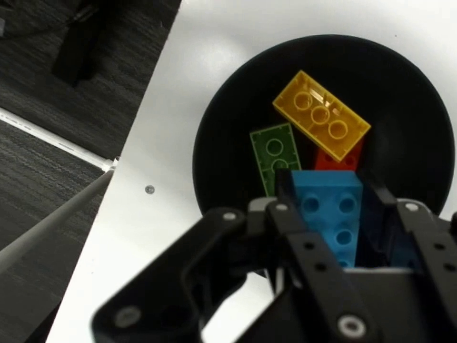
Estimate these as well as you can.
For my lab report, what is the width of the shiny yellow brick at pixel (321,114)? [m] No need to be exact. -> Looks like 0.03 metres.
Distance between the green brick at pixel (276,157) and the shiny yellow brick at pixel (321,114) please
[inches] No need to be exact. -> Best guess: 2 inches.
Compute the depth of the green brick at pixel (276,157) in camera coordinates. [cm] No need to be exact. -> Looks like 27 centimetres.
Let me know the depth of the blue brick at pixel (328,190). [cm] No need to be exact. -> Roughly 16 centimetres from the viewpoint.
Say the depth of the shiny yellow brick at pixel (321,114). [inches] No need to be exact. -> It's 10 inches away.
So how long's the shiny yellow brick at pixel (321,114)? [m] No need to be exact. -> 0.06 metres end to end.
